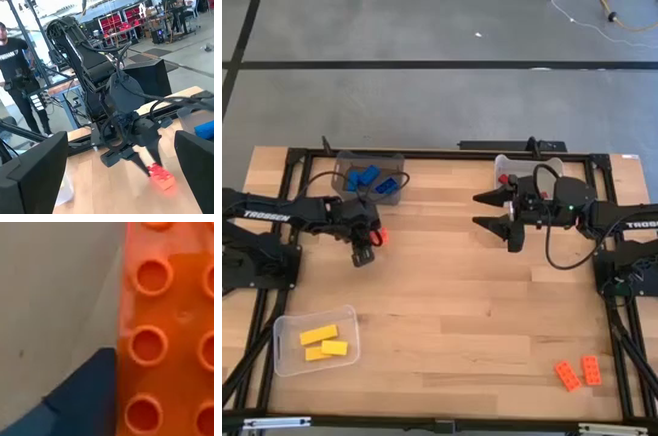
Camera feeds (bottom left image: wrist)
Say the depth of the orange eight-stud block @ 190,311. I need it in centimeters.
The orange eight-stud block @ 190,311 sits about 9.9 cm away.
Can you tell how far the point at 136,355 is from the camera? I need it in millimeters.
Estimated at 98 mm.
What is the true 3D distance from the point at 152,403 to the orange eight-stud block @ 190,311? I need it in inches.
My estimate is 0.9 in.
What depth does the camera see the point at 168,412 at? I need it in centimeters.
The point at 168,412 sits about 9.9 cm away.
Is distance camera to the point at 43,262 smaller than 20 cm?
yes
